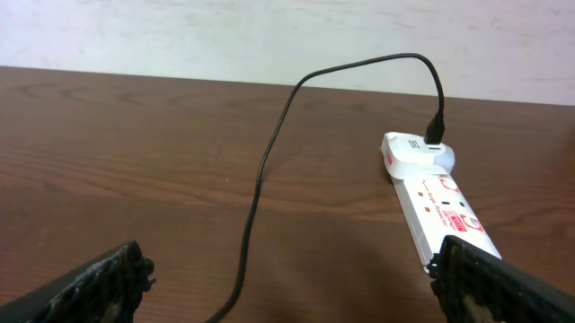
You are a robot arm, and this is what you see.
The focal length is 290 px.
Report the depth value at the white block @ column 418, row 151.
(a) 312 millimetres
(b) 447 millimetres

(a)

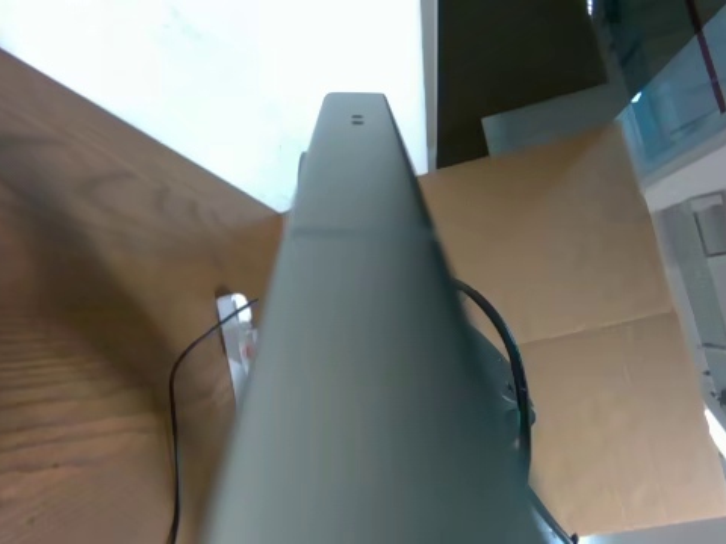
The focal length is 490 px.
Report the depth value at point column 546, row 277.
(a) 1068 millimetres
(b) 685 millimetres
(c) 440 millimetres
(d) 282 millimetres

(a)

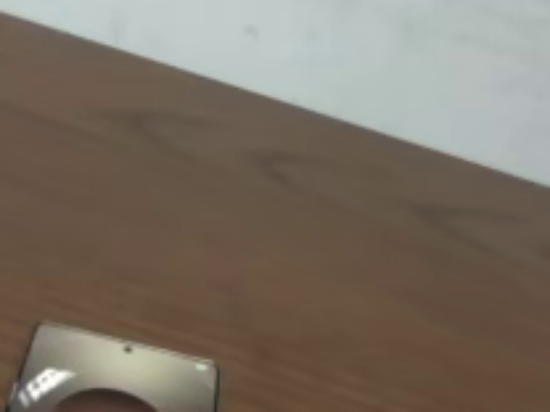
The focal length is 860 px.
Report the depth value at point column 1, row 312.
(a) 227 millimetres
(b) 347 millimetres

(b)

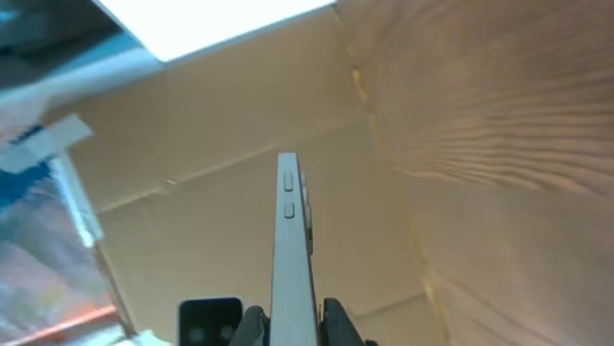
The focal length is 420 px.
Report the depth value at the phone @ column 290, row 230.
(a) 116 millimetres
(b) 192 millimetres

(a)

